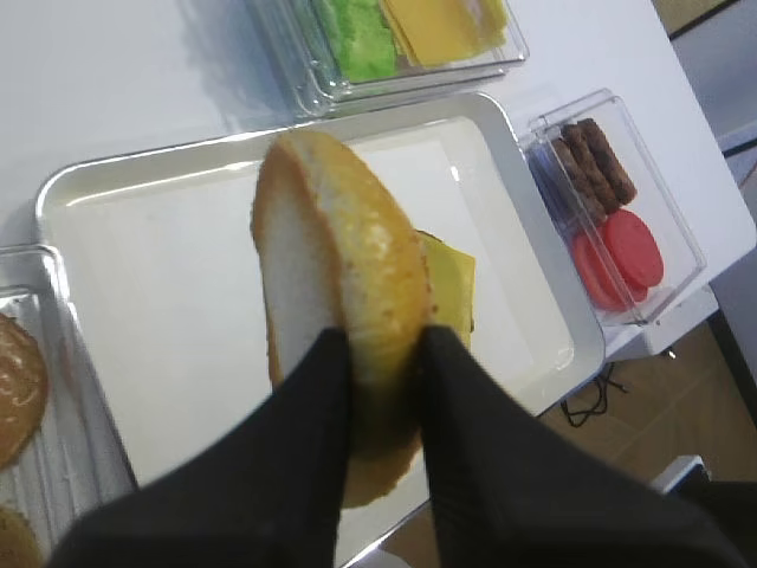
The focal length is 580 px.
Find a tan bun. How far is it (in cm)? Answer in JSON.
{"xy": [340, 251], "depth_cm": 11.1}
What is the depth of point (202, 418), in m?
0.320
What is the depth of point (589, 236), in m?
0.485
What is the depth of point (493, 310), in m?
0.455
